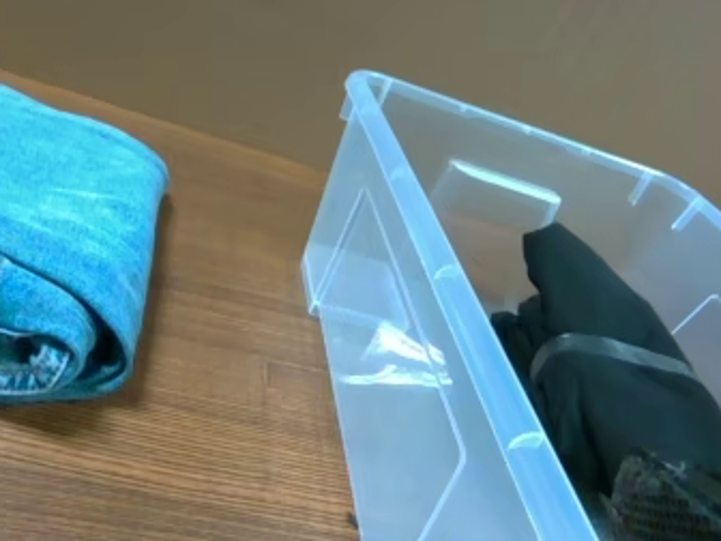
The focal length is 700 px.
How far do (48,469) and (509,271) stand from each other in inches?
14.15

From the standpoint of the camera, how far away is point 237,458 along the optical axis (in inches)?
12.68

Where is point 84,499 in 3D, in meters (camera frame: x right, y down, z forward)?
(-0.110, 0.091, 0.271)

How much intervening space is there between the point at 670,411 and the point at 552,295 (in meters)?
0.081

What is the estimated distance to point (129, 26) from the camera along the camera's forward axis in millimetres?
532

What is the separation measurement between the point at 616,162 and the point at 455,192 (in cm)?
11.7

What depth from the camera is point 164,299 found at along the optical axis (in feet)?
1.282

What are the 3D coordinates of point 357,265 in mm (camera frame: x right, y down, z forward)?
(-3, -3, 376)

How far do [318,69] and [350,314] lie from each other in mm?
280

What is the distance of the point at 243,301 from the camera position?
1.378 feet

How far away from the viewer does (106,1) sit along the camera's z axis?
518 mm

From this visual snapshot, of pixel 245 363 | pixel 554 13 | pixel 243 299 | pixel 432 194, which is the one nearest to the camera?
pixel 245 363

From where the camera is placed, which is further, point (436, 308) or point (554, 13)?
point (554, 13)

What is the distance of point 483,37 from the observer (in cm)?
57.9

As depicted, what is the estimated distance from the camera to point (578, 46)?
0.594m

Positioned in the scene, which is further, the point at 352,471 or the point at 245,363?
the point at 245,363

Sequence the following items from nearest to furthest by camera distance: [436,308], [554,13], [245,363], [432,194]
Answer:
1. [436,308]
2. [245,363]
3. [432,194]
4. [554,13]

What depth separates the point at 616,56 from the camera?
1.980ft

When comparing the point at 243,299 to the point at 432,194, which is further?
the point at 432,194

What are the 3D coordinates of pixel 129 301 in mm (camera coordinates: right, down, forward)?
(-108, 14, 316)

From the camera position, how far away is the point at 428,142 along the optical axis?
46.8 centimetres

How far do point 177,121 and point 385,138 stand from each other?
291 millimetres

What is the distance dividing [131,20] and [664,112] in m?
0.467
